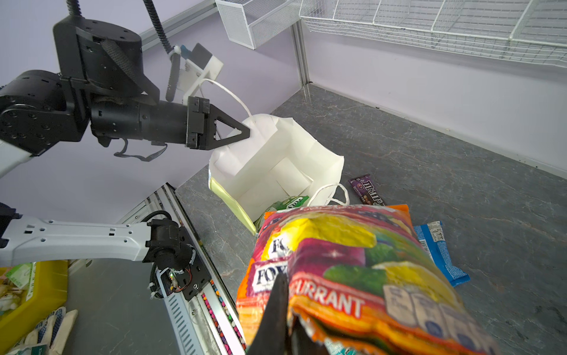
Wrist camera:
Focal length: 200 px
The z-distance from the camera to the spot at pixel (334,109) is thirty inches.
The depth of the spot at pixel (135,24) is nineteen inches.
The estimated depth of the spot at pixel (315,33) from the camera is thirty inches.
